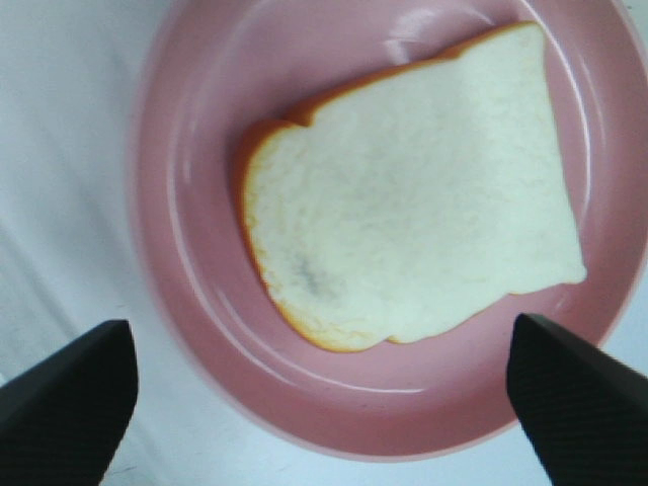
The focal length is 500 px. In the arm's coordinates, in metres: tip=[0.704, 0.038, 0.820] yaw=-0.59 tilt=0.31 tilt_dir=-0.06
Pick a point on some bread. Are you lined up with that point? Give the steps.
Bread: pixel (403, 203)
Going straight down, the gripper lands at: (274, 275)
Offset right in the picture ≈ 0.047 m
Offset up in the picture ≈ 0.025 m
Picture right, in the arm's axes = (cos(yaw), sin(yaw)) = (cos(-0.59), sin(-0.59)) = (0.831, -0.556)
Picture up, in the arm's axes = (-sin(yaw), cos(yaw)) = (0.556, 0.831)
Move = offset right × picture right + offset up × picture up = 0.047 × (0.831, -0.556) + 0.025 × (0.556, 0.831) = (0.053, -0.005) m
Target = tip + move = (0.704, 0.038) + (0.053, -0.005) = (0.757, 0.033) m
Distance to move = √(0.053² + (-0.005)²) = 0.053 m
Lined up (within 0.02 m)? 0.053 ≥ 0.02, so no
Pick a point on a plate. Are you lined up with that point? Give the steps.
Plate: pixel (230, 63)
Going straight down, the gripper lands at: (274, 275)
Offset right in the picture ≈ -0.012 m
Offset up in the picture ≈ 0.072 m
Picture right, in the arm's axes = (cos(yaw), sin(yaw)) = (cos(-0.59), sin(-0.59)) = (0.831, -0.556)
Picture up, in the arm's axes = (-sin(yaw), cos(yaw)) = (0.556, 0.831)
Move = offset right × picture right + offset up × picture up = -0.012 × (0.831, -0.556) + 0.072 × (0.556, 0.831) = (0.030, 0.067) m
Target = tip + move = (0.704, 0.038) + (0.030, 0.067) = (0.734, 0.105) m
Distance to move = √(0.030² + 0.067²) = 0.073 m
Lined up (within 0.02 m)? 0.073 ≥ 0.02, so no
